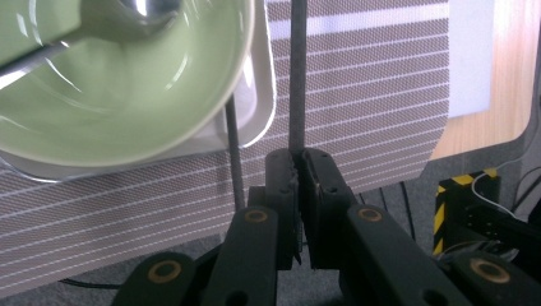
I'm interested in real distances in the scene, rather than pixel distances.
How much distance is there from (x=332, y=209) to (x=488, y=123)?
293 millimetres

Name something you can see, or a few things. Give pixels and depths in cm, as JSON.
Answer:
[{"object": "striped placemat", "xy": [375, 96], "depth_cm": 21.1}]

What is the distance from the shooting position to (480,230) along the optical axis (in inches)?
46.62

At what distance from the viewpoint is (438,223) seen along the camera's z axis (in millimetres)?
1198

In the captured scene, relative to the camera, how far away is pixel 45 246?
0.582ft

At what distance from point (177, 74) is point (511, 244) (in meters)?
1.416

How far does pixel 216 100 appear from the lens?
0.373 feet

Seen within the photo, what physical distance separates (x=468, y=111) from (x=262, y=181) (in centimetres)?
19.3

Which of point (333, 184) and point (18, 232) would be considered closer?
point (333, 184)

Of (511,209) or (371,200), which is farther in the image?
(511,209)

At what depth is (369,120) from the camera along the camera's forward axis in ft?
0.703

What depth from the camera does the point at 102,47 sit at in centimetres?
14.4

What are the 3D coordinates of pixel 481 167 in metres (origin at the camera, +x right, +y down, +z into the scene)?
(0.927, 0.061, 1.208)

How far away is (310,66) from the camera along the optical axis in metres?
0.192

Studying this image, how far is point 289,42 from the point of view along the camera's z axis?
0.606 ft

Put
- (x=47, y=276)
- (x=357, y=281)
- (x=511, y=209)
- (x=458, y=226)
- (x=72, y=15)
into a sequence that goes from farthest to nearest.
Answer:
1. (x=511, y=209)
2. (x=458, y=226)
3. (x=47, y=276)
4. (x=72, y=15)
5. (x=357, y=281)

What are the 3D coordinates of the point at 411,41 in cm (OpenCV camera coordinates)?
(10.8, -8.6, 21.1)

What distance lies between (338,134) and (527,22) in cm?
22.9
